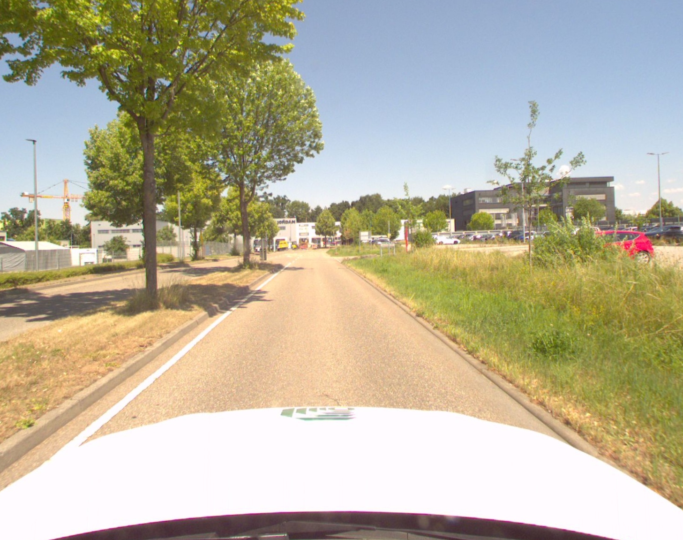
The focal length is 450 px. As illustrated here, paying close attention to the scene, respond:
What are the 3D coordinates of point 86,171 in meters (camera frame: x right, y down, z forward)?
(-13.47, -5.12, 22.74)

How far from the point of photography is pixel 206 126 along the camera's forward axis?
9595 mm

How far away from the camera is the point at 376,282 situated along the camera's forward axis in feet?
50.5

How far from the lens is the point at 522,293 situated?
31.3ft

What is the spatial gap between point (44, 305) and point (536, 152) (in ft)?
43.8

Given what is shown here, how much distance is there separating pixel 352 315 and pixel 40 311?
699cm

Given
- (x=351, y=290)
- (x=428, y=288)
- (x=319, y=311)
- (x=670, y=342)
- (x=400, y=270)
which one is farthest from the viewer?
(x=400, y=270)

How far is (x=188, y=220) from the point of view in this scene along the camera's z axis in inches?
1332

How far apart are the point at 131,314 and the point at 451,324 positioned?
18.6 feet

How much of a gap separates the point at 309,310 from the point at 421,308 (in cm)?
232

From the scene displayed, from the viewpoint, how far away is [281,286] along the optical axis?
50.5 ft

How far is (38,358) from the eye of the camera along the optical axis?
18.0ft

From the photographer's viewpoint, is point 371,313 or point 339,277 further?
point 339,277

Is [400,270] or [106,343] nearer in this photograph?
[106,343]

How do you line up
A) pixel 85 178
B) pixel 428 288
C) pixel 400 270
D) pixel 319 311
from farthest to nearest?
pixel 85 178
pixel 400 270
pixel 428 288
pixel 319 311

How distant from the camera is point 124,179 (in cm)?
2204

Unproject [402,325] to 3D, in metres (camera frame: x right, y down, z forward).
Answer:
(1.02, 0.93, 8.03)

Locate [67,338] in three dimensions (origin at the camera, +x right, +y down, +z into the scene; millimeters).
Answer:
(-4082, 998, 6584)

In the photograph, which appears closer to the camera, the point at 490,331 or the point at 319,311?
the point at 490,331

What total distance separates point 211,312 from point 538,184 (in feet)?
29.9

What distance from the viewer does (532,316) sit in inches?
293

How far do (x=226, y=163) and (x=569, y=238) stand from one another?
1323 cm

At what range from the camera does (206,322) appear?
844 cm
